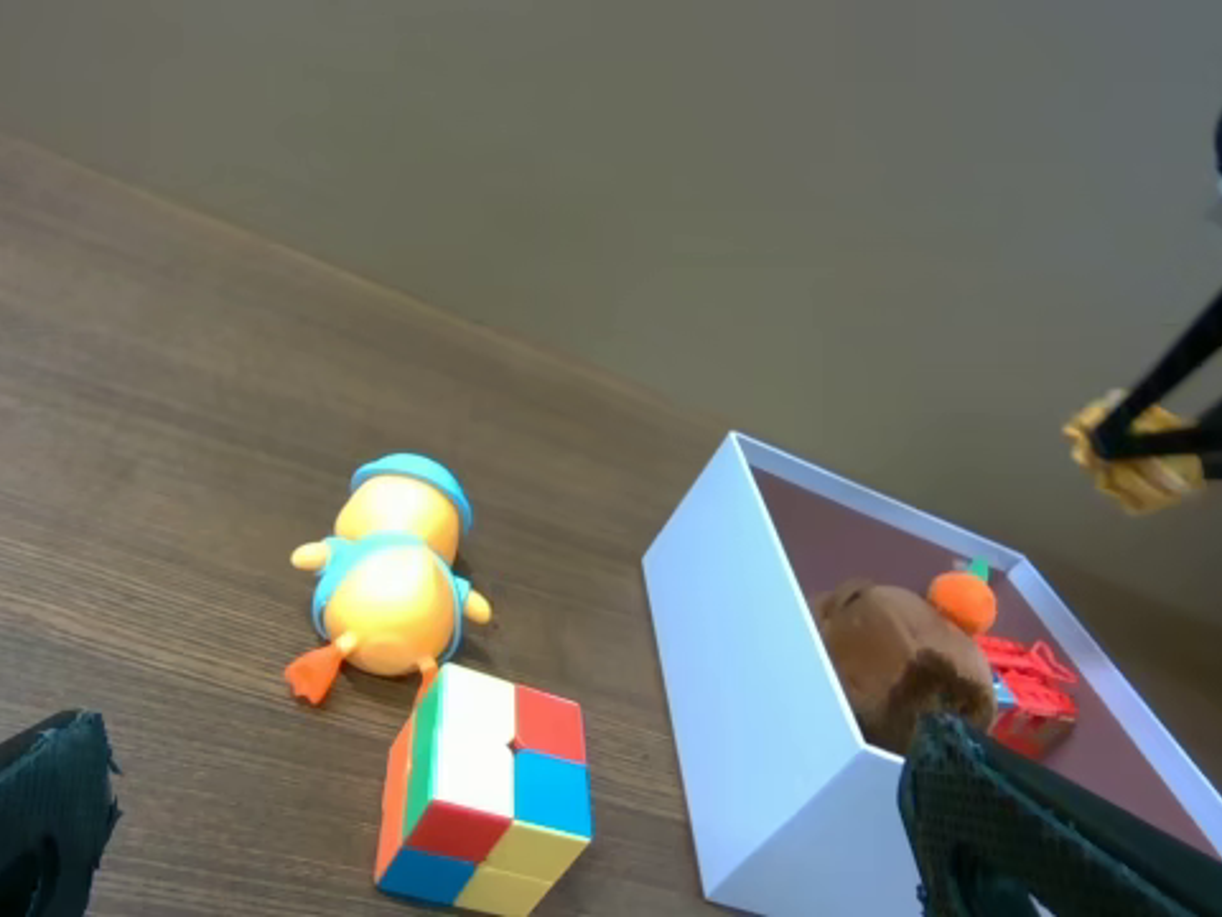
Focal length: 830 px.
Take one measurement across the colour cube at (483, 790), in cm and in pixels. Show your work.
True size ≈ 6.5 cm
Edge pixels: (388, 774), (589, 809)
Size in the image = sqrt((589 - 388)^2 + (809 - 774)^2) = 204 px
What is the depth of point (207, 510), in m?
0.34
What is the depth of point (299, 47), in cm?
51.8
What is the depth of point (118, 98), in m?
0.53
